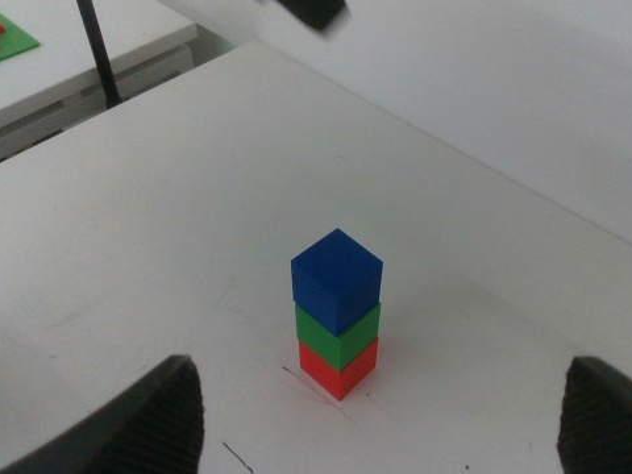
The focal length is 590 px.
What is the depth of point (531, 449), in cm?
51.0
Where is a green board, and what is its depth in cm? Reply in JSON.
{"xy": [13, 41], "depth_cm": 88.3}
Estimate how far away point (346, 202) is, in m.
0.708
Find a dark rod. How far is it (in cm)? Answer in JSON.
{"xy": [112, 86], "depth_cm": 87.1}
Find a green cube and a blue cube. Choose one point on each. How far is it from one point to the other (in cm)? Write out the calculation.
Green cube: at (337, 349), depth ≈ 46.9 cm
Blue cube: at (337, 270), depth ≈ 43.7 cm
Offset in the image plane ≈ 6.4 cm
Depth offset = 46.9 − 43.7 = 3.2 cm
Straight-line distance = √(offset in the image plane² + depth offset²) = √(6.4² + 3.2²) = 7.2 cm
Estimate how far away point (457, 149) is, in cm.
78.2
